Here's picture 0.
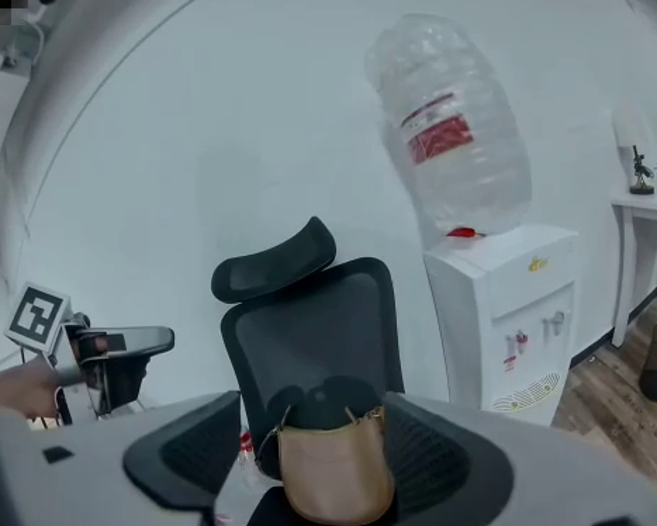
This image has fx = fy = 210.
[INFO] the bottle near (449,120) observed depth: 342 millimeters
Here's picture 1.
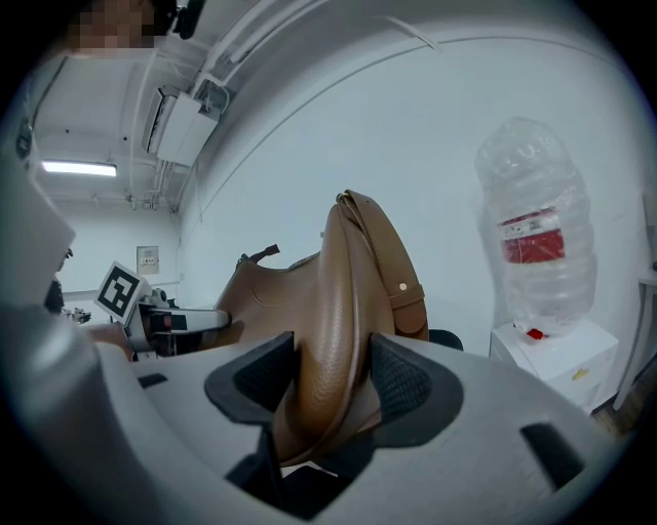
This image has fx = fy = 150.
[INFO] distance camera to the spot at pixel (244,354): 62 millimeters
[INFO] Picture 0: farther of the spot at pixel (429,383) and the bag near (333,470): the spot at pixel (429,383)
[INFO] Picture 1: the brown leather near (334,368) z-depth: 78 millimeters
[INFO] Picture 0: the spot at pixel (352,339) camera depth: 494 millimeters
